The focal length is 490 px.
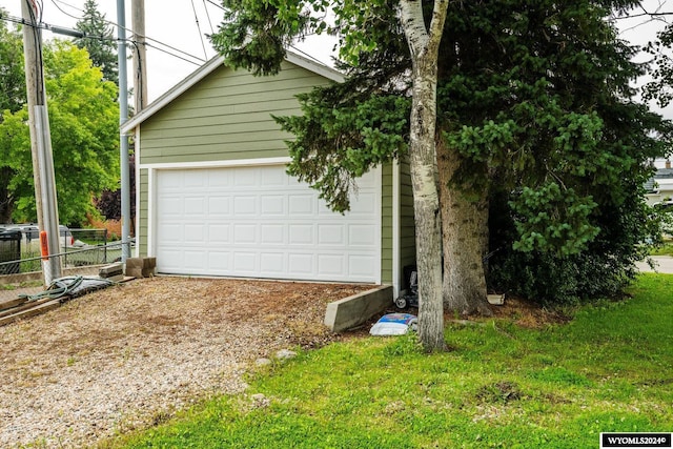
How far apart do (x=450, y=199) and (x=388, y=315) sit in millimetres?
1725

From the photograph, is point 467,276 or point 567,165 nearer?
point 567,165

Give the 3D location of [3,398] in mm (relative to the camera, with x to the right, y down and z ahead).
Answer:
(-2721, 1418, 3967)

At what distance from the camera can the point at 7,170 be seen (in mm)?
17891

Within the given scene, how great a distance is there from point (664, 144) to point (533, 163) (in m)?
1.70

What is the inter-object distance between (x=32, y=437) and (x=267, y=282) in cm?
505

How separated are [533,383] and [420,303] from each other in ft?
4.22

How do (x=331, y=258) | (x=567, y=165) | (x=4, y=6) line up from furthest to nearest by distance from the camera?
(x=4, y=6) → (x=331, y=258) → (x=567, y=165)

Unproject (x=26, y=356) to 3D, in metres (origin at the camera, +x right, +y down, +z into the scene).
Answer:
(-3.24, 1.38, 5.07)

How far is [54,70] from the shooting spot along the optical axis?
17797 mm

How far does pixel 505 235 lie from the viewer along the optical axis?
738 cm

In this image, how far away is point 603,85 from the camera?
524cm

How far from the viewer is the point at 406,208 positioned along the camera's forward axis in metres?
7.75

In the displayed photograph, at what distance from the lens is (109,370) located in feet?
14.8

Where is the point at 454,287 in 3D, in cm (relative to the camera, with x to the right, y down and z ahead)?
(155, 83, 637)

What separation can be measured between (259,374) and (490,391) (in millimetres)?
1935

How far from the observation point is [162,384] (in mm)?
4086

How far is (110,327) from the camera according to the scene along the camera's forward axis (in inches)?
238

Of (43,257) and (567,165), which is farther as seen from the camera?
(43,257)

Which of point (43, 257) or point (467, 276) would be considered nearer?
point (467, 276)

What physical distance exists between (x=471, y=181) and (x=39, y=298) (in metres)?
6.55

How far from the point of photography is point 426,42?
462 centimetres

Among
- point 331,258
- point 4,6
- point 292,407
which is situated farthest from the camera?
point 4,6
